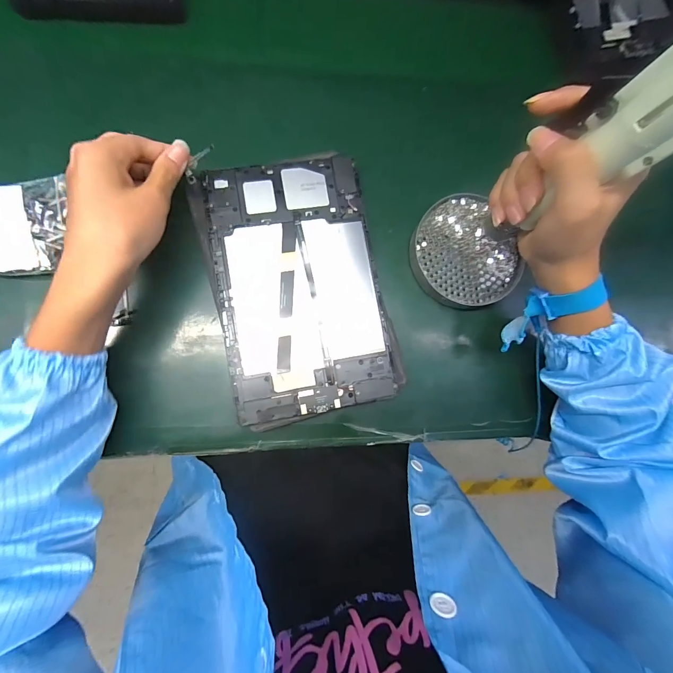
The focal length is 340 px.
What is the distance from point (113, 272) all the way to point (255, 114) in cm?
26.6

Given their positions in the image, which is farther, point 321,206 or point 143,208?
point 321,206

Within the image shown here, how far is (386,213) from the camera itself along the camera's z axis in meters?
0.363

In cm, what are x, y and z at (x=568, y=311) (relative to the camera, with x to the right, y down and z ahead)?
(18.3, -2.0, 26.8)

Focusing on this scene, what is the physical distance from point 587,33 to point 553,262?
1.141 ft

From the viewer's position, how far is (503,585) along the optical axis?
27.5cm

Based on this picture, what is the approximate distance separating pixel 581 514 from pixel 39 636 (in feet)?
1.334

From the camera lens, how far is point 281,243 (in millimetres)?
320

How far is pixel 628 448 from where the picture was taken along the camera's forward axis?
274 millimetres

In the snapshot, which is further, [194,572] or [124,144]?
[194,572]

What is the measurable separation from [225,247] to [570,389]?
33.0cm

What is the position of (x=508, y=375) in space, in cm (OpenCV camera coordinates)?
(17.4, 3.9, 34.2)

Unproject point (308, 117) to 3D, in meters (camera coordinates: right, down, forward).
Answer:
(-0.032, -0.254, 0.392)

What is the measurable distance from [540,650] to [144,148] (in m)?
0.457

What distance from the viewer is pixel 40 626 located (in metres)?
0.211

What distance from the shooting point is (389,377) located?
1.043 ft

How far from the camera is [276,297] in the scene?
0.314 meters

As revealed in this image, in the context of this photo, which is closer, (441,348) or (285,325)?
(285,325)

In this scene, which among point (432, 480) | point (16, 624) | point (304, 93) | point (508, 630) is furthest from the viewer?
point (432, 480)

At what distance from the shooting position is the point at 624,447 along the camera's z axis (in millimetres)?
276

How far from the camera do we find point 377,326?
12.67 inches

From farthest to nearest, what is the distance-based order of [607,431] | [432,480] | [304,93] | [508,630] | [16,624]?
1. [432,480]
2. [304,93]
3. [607,431]
4. [508,630]
5. [16,624]

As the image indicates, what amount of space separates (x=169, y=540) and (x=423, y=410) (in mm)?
310
